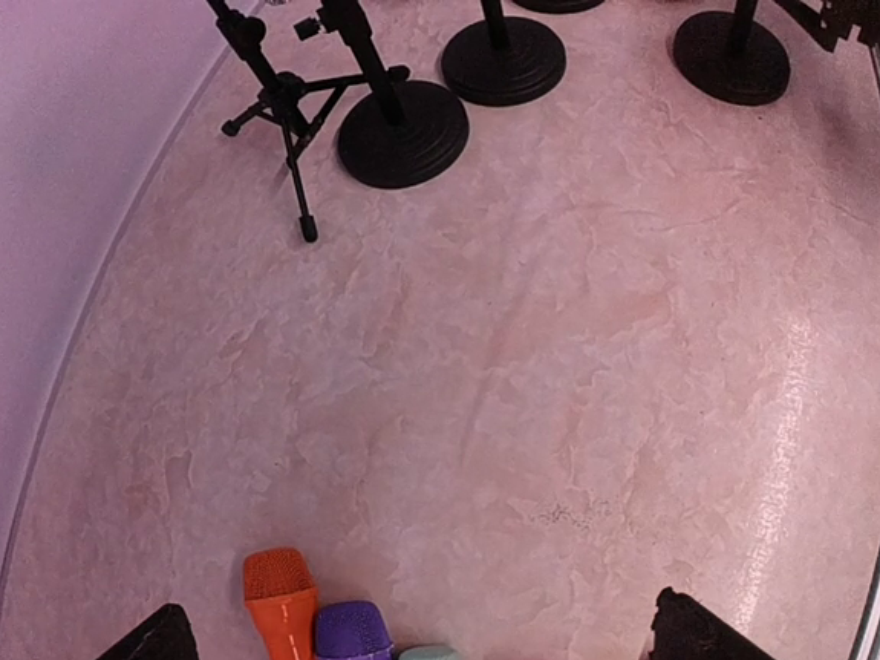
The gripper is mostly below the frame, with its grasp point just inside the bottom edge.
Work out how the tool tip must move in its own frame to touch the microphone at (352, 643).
It's 3.8 cm to the left, 18.1 cm down and 12.4 cm forward in the gripper's frame.
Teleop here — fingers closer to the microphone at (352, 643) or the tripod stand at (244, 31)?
The answer is the microphone.
